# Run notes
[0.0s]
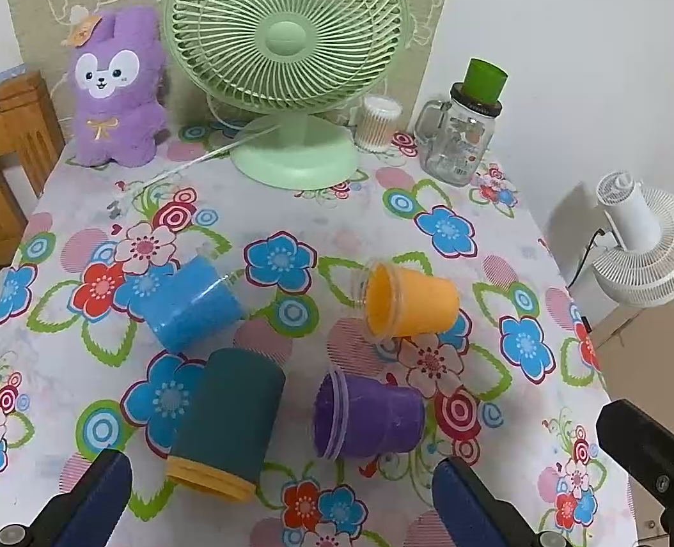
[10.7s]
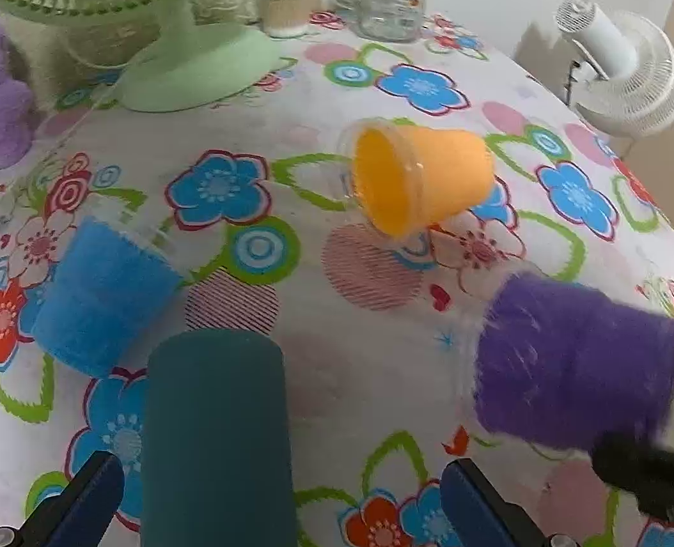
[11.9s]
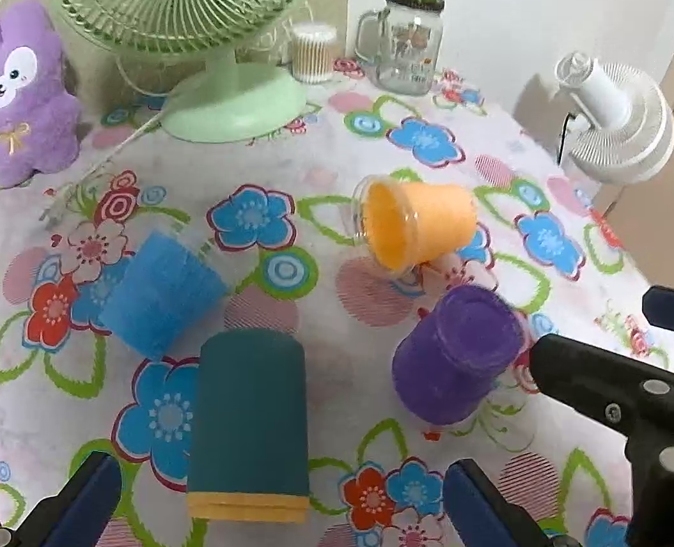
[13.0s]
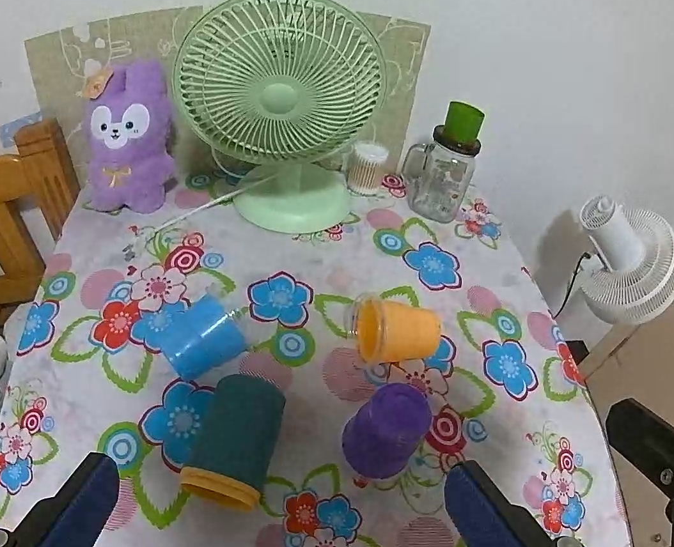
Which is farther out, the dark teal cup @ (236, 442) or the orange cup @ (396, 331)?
The orange cup.
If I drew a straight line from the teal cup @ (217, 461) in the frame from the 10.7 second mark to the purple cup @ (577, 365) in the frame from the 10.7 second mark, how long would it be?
12.9 cm.
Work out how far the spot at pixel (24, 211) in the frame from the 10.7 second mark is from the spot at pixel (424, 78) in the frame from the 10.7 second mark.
39.3 cm.
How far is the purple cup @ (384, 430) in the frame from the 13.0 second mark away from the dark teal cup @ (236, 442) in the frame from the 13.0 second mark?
11.6 cm.
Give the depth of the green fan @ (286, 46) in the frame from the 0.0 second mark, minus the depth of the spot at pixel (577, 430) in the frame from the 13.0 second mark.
-9.3 cm.
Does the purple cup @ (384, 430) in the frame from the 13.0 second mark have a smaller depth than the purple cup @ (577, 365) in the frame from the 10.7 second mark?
No.
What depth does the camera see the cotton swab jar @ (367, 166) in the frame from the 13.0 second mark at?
59.4 cm.
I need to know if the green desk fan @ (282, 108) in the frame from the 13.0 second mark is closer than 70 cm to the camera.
Yes.
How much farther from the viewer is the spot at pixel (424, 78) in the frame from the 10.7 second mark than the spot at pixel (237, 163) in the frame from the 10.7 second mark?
7.8 cm.
